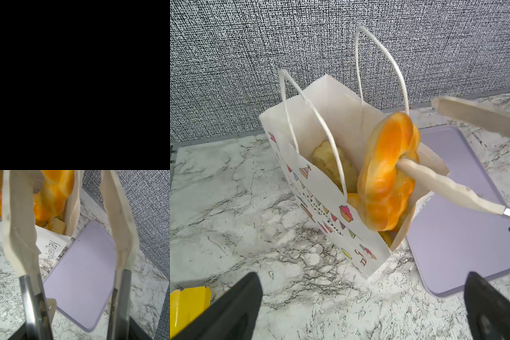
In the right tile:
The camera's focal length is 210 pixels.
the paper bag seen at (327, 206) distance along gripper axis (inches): 6
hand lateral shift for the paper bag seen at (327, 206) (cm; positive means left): 4
